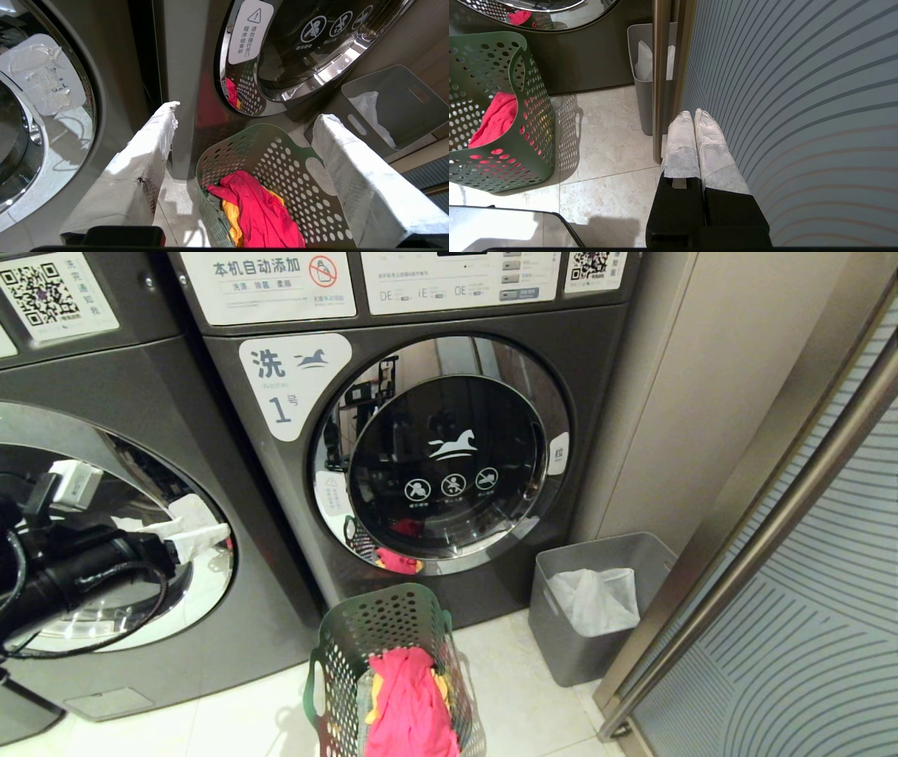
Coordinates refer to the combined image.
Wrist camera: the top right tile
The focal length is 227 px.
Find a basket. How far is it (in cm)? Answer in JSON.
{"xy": [533, 114], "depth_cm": 60.7}
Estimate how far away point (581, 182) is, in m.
0.732
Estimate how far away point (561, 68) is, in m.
0.807
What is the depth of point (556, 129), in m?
0.831
